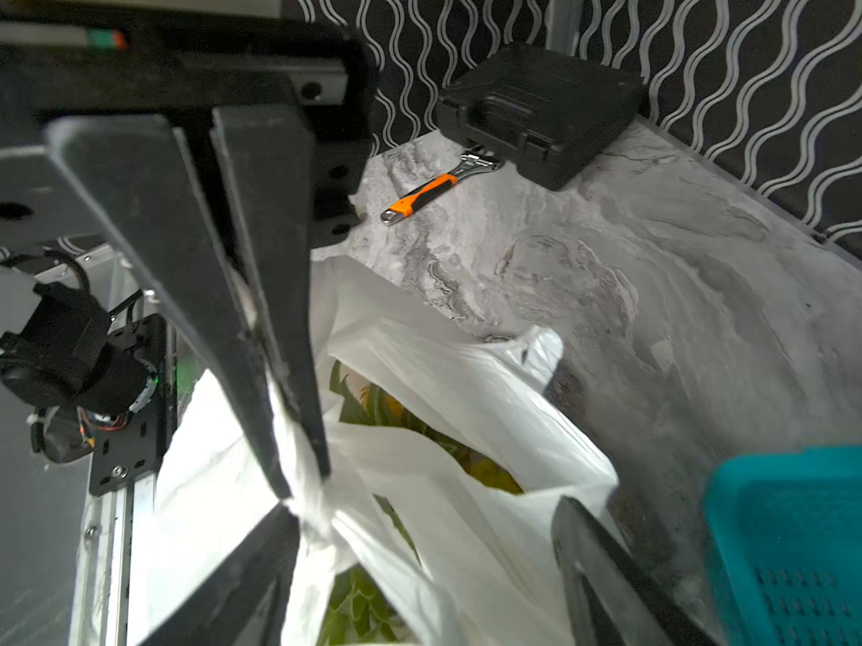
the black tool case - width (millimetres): 232
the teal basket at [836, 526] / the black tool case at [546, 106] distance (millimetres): 477
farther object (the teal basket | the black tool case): black tool case
